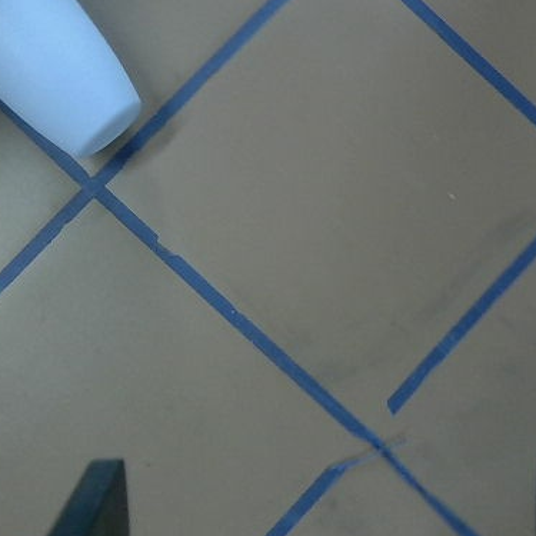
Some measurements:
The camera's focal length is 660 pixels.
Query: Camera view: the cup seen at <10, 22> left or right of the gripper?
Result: The cup seen at <10, 22>? left.
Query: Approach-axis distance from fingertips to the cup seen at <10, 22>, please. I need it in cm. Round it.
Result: I'd say 22 centimeters.
